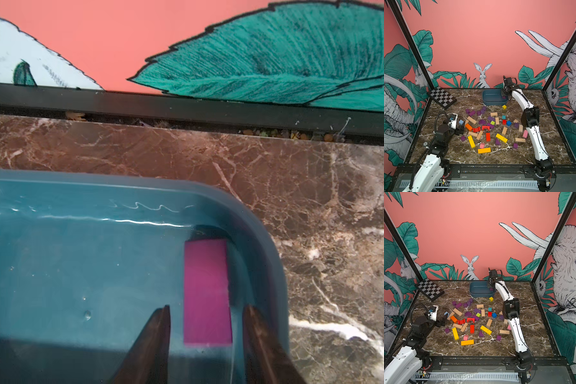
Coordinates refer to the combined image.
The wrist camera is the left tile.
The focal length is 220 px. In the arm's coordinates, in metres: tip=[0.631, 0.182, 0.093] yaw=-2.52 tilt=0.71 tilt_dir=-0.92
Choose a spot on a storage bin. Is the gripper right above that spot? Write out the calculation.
Storage bin: pixel (65, 186)
Spot straight below the gripper: (205, 298)
Error right in the image ≈ -0.073 m
Error up in the image ≈ 0.058 m
Image right, in the arm's axes = (cos(yaw), sin(yaw)) = (cos(-2.52), sin(-2.52)) = (-0.813, -0.582)
Image up, in the arm's axes = (-sin(yaw), cos(yaw)) = (0.582, -0.813)
Move = error right · image right + error up · image up = -0.073 · (-0.813, -0.582) + 0.058 · (0.582, -0.813) = (0.093, -0.005) m
Goal = tip + move = (0.631, 0.182) + (0.093, -0.005) = (0.724, 0.177) m
Length of the move = √(0.093² + (-0.005)²) = 0.093 m
Lined up (within 0.02 m)? 0.093 ≥ 0.02, so no
